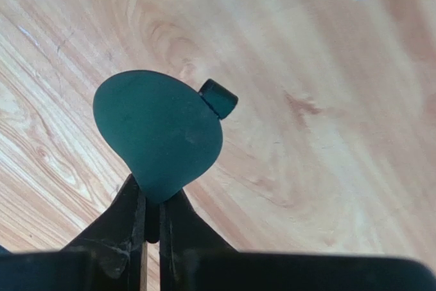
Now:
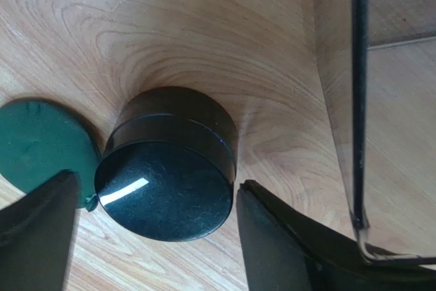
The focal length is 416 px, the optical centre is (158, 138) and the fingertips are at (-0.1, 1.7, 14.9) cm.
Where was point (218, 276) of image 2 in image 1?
[30, 82]
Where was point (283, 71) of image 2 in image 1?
out of view
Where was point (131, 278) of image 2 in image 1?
out of view
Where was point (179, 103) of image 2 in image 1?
out of view
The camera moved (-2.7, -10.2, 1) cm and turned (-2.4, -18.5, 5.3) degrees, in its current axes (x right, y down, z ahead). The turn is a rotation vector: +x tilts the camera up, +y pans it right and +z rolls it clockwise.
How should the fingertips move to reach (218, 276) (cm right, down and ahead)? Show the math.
Same point in image 1: (30, 82)
Lens distortion: small
Without the rotation = (30, 82) rotated by (2.4, 18.5, -5.3) degrees = (162, 73)
Parallax in y = 73 - 276 = -203 px
Pixels from centre = 73 - 138 = -65 px
Depth = (focal length × move down - pixels from centre × move ahead) / parallax = (416 × (-10.2) - (-65) × 1) / (-203) = (-4243.2 - (-65)) / (-203) = -4178.2 / (-203) = 20.6 cm
Right of the camera = (x - centre x) × depth / focal length = (218 - 158) × 20.6 / 416 = 3.0 cm
Down from the camera = (y - centre y) × depth / focal length = (276 - 138) × 20.6 / 416 = 6.8 cm
From the fingertips = (right, down, depth) - fingertips = (3.0, 6.8, 20.6) - (-0.1, 1.7, 14.9) = (3.1, 5.1, 5.7) cm
If I closed now, would that point be between the fingertips? no
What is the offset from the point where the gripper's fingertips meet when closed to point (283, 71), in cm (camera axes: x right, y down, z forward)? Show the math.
Same point in image 1: out of view, so can't triangulate
Depth ≈ 13.5 cm
Right of the camera = (x - centre x) × depth / focal length = (283 - 158) × 13.5 / 416 = 4.1 cm
Down from the camera = (y - centre y) × depth / focal length = (71 - 138) × 13.5 / 416 = -2.2 cm
From the fingertips = (right, down, depth) - fingertips = (4.1, -2.2, 13.5) - (-0.1, 1.7, 14.9) = (4.2, -3.9, -1.4) cm
If I closed now, would that point be between the fingertips? no
